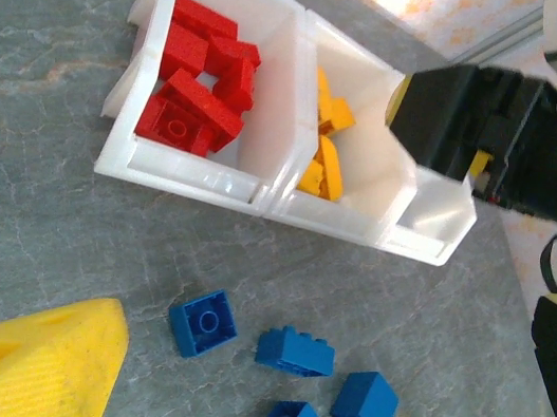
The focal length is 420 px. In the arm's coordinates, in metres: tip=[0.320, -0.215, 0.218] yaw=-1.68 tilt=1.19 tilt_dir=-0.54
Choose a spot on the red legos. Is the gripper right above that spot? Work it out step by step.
Red legos: at (195, 84)
Spot straight below the gripper: (57, 375)
Offset right in the picture ~ 0.023 m
Offset up in the picture ~ 0.192 m
Picture right, in the arm's axes = (cos(yaw), sin(yaw)) = (cos(-1.68), sin(-1.68)) = (-0.109, -0.994)
Picture up, in the arm's axes = (-sin(yaw), cos(yaw)) = (0.994, -0.109)
Move = offset right * picture right + offset up * picture up = 0.023 * (-0.109, -0.994) + 0.192 * (0.994, -0.109) = (0.188, -0.044) m
New position = tip + move = (0.320, -0.215) + (0.188, -0.044) = (0.508, -0.259) m
Length of the move = sqrt(0.188**2 + (-0.044)**2) = 0.193 m
Lined up (within 0.02 m)? 0.193 >= 0.02, so no
